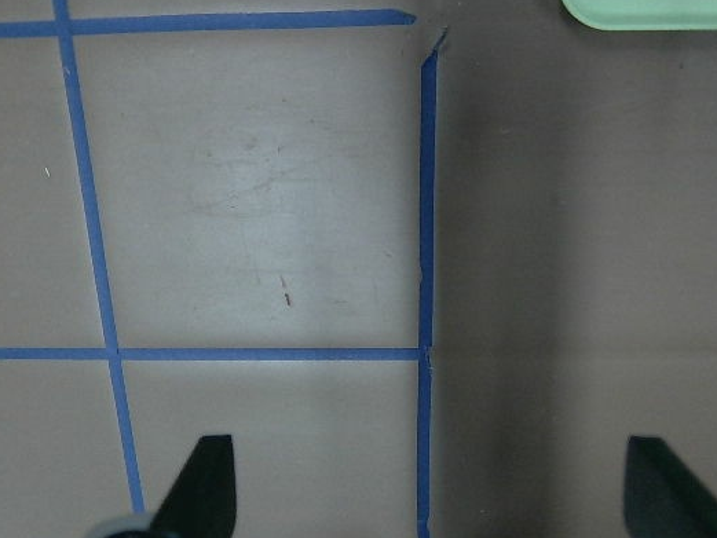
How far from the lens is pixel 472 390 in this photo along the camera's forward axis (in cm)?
48.9

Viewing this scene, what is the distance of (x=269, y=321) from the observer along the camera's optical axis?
48.0 cm

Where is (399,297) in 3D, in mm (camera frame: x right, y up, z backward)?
(30, -21, -468)

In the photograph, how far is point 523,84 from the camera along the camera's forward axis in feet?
1.358

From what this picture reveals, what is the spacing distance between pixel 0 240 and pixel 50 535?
0.266 meters

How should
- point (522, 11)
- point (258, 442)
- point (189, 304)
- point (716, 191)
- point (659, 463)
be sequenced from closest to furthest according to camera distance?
1. point (659, 463)
2. point (522, 11)
3. point (716, 191)
4. point (189, 304)
5. point (258, 442)

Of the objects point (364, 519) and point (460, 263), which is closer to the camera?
point (460, 263)

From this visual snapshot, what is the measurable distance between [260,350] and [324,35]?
0.233m

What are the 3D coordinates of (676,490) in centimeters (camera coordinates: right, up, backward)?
(6.0, -4.2, -12.2)

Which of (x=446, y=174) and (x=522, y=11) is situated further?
(x=446, y=174)

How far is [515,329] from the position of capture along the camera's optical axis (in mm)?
471

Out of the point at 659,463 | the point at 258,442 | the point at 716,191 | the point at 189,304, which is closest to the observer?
the point at 659,463

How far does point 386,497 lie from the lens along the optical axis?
0.525 meters

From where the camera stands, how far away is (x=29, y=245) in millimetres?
471

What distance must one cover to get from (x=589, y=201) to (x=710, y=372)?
0.534ft

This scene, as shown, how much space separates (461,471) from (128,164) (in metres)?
0.344

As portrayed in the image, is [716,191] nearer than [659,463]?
No

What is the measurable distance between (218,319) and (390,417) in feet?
0.500

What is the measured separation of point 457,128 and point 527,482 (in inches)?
11.26

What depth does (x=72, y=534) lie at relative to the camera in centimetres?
55.7

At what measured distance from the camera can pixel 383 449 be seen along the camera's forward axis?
51.1 cm

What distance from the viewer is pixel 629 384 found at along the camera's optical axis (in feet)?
1.572

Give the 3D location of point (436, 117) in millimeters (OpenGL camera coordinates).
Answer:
(53, 101, -424)
